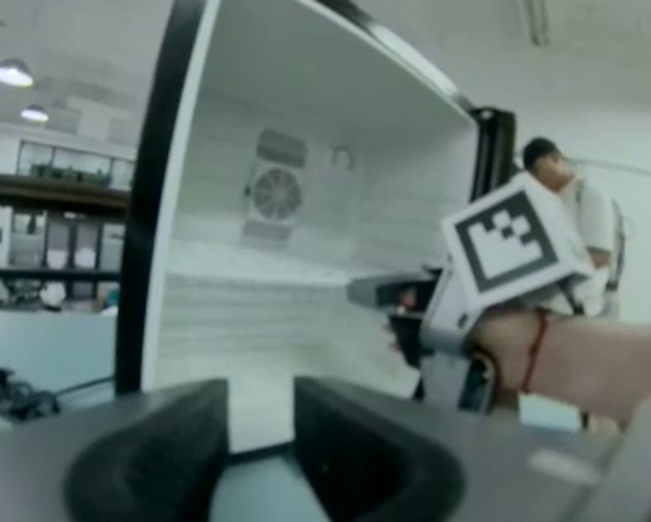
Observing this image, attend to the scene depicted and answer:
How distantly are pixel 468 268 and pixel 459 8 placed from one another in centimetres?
296.5

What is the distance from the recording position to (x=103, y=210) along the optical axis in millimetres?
515

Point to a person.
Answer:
(575,212)

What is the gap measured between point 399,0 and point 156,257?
2.89m

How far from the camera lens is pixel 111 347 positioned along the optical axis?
1.261 feet

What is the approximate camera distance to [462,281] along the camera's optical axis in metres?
0.17

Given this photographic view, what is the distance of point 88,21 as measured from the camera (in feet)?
5.10

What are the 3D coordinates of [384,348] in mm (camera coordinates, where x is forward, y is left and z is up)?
(454, -96, -140)

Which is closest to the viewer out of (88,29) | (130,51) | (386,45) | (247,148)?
(386,45)

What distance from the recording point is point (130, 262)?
0.15m

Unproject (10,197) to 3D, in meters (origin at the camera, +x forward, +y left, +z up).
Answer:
(0.346, 0.641, 0.124)

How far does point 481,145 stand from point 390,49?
0.685 ft

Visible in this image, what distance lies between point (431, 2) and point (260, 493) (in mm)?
3061

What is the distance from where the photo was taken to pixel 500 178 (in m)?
0.36

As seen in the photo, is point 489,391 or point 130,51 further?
point 130,51

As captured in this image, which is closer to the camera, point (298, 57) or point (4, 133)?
point (298, 57)

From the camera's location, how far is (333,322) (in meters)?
0.54

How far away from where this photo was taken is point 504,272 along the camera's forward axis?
0.525 ft
